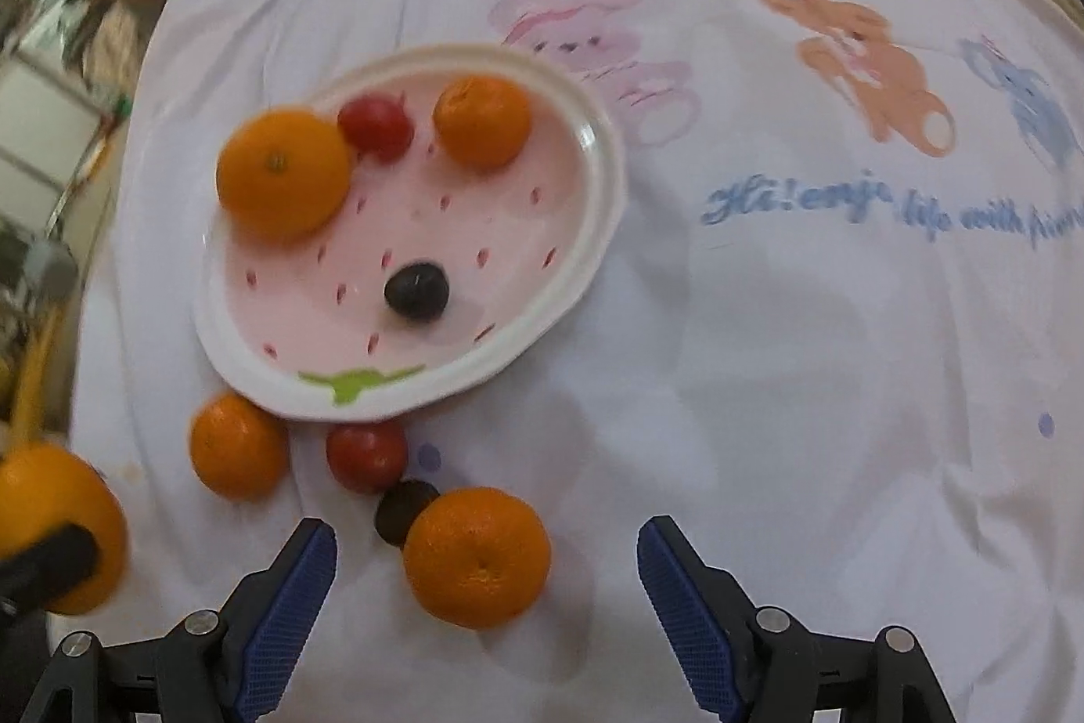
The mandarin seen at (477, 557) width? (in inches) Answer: 1.8 inches.
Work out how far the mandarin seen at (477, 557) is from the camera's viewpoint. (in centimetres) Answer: 13.2 centimetres.
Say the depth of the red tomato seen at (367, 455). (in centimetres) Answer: 15.5 centimetres.
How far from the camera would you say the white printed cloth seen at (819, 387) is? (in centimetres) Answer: 12.8 centimetres.
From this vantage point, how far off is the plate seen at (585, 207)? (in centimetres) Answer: 16.6 centimetres.
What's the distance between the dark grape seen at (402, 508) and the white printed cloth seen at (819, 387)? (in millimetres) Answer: 144 millimetres.
